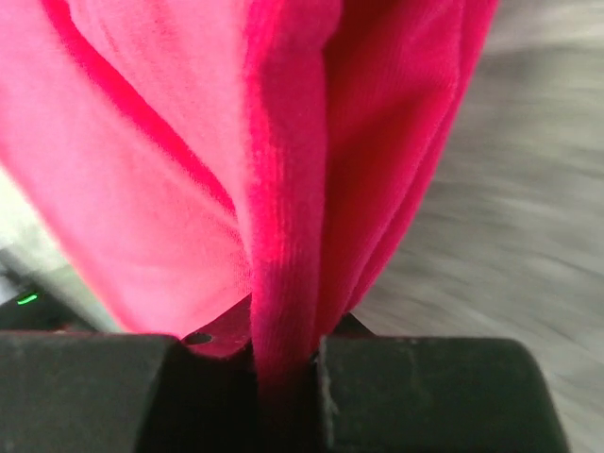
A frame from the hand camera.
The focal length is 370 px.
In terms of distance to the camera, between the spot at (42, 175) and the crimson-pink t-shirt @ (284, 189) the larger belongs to the spot at (42, 175).
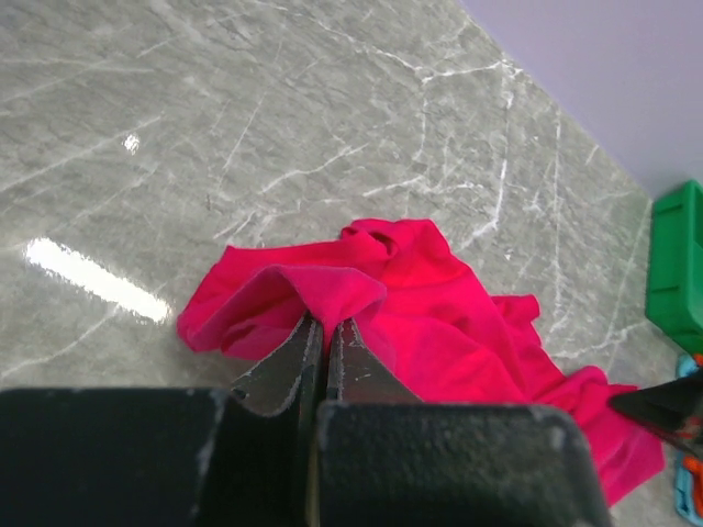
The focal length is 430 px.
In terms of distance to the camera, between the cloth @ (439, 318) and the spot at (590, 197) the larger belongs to the spot at (590, 197).
